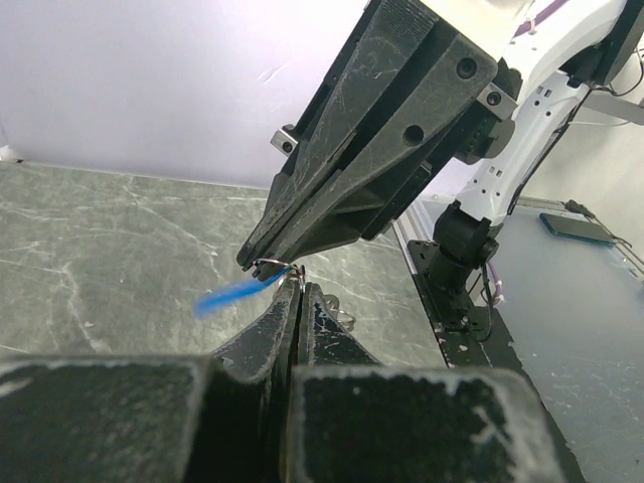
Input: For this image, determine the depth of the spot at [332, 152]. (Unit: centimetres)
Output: 15.0 cm, roughly.
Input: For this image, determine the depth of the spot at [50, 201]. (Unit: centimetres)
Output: 61.5 cm, roughly.
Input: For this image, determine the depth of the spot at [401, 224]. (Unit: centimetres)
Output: 76.2 cm, roughly.
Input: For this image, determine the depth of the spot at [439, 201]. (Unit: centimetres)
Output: 86.4 cm, roughly.
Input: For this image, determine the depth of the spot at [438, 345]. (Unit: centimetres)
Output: 54.6 cm, roughly.
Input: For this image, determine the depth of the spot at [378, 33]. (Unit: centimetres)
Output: 15.2 cm, roughly.
